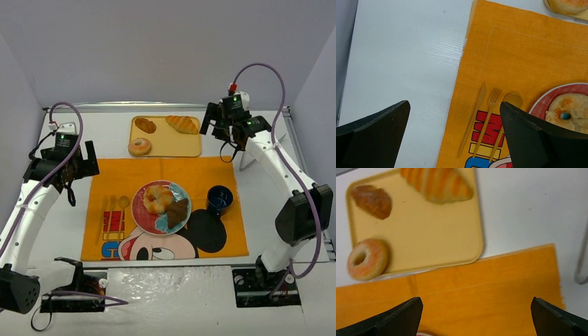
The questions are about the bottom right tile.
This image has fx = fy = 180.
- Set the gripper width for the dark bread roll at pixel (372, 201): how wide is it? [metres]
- 0.056 m.
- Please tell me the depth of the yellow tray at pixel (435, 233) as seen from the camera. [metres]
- 0.377 m.
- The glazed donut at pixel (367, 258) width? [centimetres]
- 8.7 cm.
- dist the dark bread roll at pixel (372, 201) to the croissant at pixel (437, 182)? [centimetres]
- 16.4 cm.
